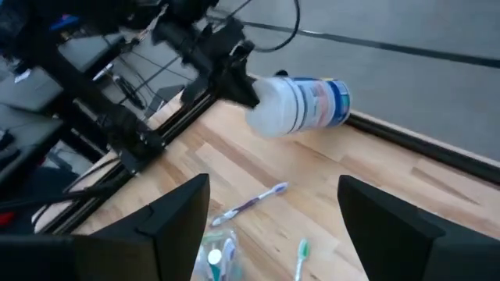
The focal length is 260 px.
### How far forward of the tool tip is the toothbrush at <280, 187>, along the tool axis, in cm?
36.1 centimeters

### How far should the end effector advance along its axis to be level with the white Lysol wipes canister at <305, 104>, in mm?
363 millimeters

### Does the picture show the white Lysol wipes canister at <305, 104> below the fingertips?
No

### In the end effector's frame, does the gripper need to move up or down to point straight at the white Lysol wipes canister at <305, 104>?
Down

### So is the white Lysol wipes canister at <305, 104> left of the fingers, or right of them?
Right

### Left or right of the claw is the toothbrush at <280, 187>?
Right

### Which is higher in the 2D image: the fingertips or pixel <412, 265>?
The fingertips

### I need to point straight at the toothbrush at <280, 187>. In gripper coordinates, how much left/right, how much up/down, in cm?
4.9 centimeters to the right, then 21.6 centimeters down

